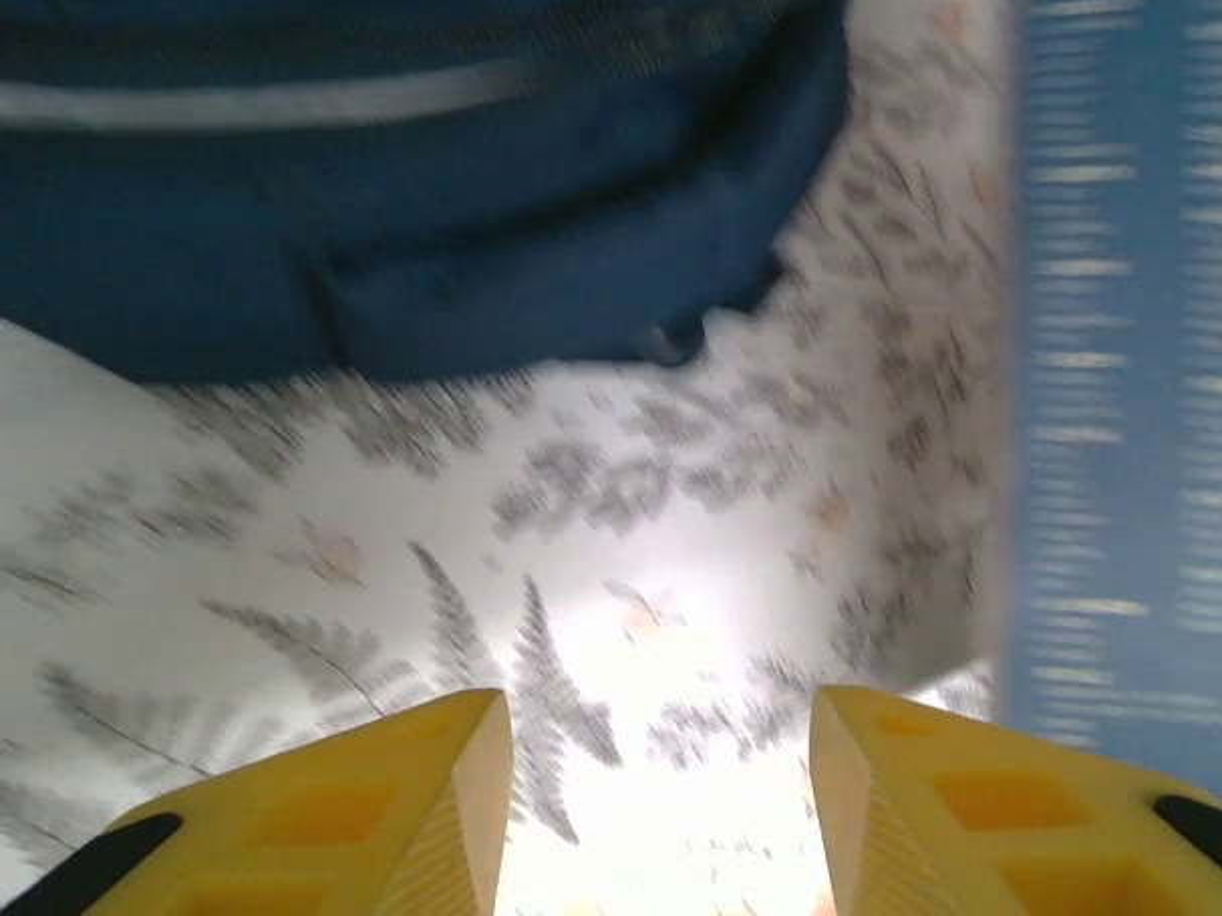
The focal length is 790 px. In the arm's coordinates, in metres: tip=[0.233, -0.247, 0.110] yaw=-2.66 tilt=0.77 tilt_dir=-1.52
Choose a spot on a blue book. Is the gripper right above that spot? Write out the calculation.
Blue book: at (1148, 353)
Going straight down, the gripper lands at: (509, 673)
Error right in the picture ≈ 0.097 m
Error up in the picture ≈ 0.058 m
Picture right, in the arm's axes = (cos(yaw), sin(yaw)) = (cos(-2.66), sin(-2.66)) = (-0.886, -0.463)
Picture up, in the arm's axes = (-sin(yaw), cos(yaw)) = (0.463, -0.886)
Move = error right × picture right + error up × picture up = 0.097 × (-0.886, -0.463) + 0.058 × (0.463, -0.886) = (-0.059, -0.096) m
Goal = tip + move = (0.233, -0.247) + (-0.059, -0.096) = (0.174, -0.343) m
Length of the move = √((-0.059)² + (-0.096)²) = 0.113 m
Lined up (within 0.02 m)? 0.113 ≥ 0.02, so no
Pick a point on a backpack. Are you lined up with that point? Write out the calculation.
Backpack: at (405, 151)
Going straight down, the gripper lands at: (509, 673)
Error right in the picture ≈ -0.033 m
Error up in the picture ≈ 0.094 m
Picture right, in the arm's axes = (cos(yaw), sin(yaw)) = (cos(-2.66), sin(-2.66)) = (-0.886, -0.463)
Picture up, in the arm's axes = (-sin(yaw), cos(yaw)) = (0.463, -0.886)
Move = error right × picture right + error up × picture up = -0.033 × (-0.886, -0.463) + 0.094 × (0.463, -0.886) = (0.073, -0.068) m
Goal = tip + move = (0.233, -0.247) + (0.073, -0.068) = (0.306, -0.315) m
Length of the move = √(0.073² + (-0.068)²) = 0.100 m
Lined up (within 0.02 m)? 0.100 ≥ 0.02, so no
